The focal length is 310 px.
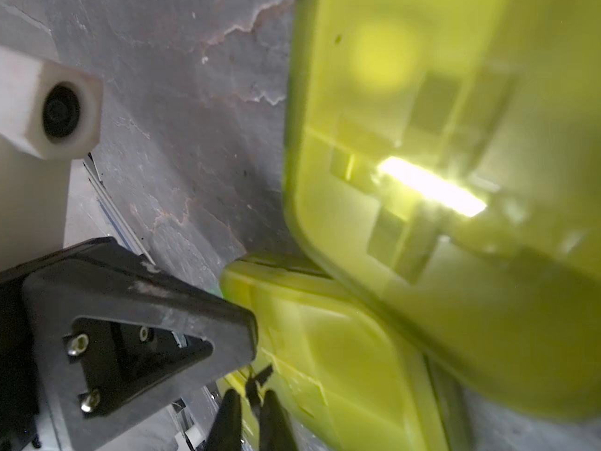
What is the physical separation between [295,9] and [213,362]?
0.111 meters

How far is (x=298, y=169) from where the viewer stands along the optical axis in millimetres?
80

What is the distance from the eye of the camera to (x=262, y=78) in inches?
4.17

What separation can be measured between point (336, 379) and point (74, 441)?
0.336 feet

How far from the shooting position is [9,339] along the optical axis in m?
0.091

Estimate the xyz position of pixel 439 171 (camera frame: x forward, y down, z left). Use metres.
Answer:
(0.056, -0.008, -0.022)

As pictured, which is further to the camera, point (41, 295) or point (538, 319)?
point (41, 295)

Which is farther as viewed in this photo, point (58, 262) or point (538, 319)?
point (58, 262)

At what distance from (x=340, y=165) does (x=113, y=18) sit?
7.39 inches

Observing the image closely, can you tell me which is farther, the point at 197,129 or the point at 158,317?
the point at 197,129

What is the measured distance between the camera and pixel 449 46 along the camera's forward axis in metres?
0.049

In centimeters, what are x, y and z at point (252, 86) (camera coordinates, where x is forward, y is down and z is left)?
(11.1, -4.7, 1.8)

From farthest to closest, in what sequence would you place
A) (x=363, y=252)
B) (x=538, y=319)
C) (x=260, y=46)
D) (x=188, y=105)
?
(x=188, y=105), (x=260, y=46), (x=363, y=252), (x=538, y=319)

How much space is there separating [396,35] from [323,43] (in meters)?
0.015

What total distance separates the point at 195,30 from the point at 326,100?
8.7 cm

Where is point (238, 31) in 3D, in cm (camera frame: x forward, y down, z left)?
(10.5, -6.2, 2.2)

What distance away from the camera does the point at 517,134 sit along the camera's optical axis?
0.154ft

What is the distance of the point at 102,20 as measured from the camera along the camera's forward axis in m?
0.185

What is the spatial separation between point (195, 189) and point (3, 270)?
3.92 inches

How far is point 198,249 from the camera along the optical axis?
22.3cm

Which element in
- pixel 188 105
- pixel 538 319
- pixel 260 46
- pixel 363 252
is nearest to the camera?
pixel 538 319

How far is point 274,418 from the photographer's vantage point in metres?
0.079

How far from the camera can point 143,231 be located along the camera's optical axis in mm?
342
